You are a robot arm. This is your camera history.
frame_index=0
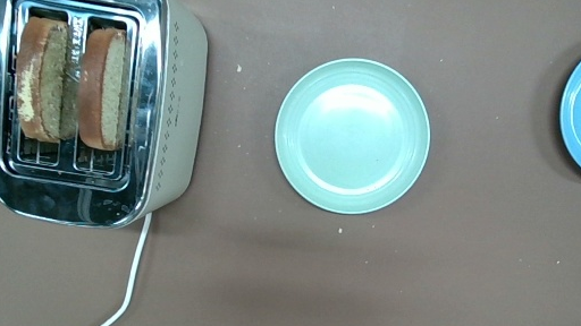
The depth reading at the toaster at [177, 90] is 45 cm.
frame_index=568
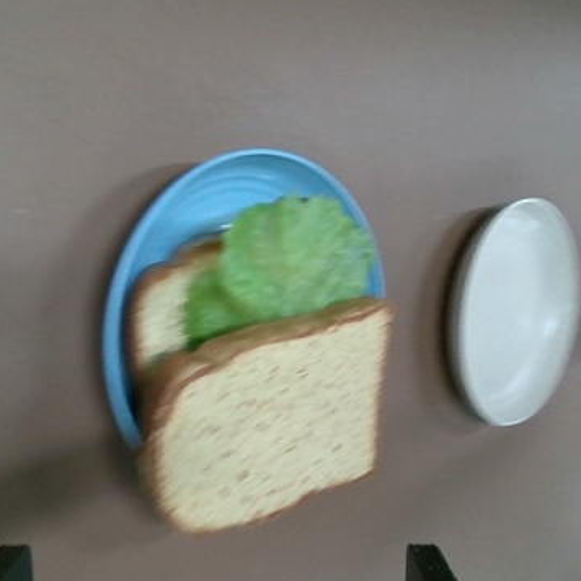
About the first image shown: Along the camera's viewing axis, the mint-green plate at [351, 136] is 58 cm out.
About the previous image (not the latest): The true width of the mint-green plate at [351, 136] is 20 cm.
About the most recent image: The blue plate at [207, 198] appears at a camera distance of 34 cm.
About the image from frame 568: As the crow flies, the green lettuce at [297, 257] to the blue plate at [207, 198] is 6 cm.
